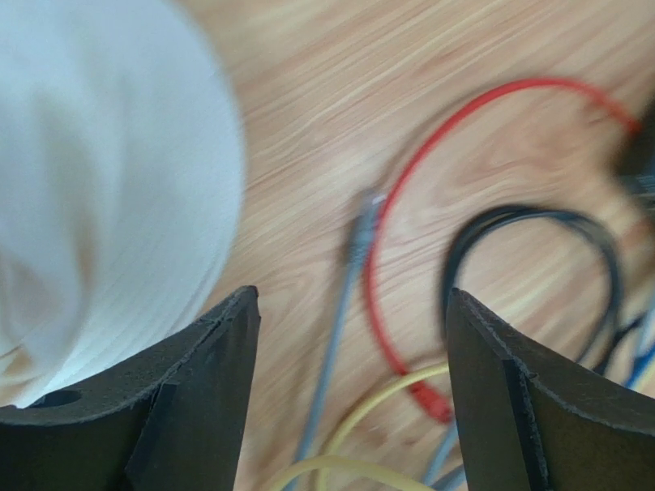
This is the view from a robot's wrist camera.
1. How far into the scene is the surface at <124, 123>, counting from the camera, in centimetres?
24.2
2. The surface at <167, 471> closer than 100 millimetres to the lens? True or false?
True
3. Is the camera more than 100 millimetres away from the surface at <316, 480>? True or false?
True
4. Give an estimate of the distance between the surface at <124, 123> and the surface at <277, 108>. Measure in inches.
2.9
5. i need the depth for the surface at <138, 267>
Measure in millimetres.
256
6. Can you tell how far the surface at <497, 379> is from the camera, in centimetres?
9.6
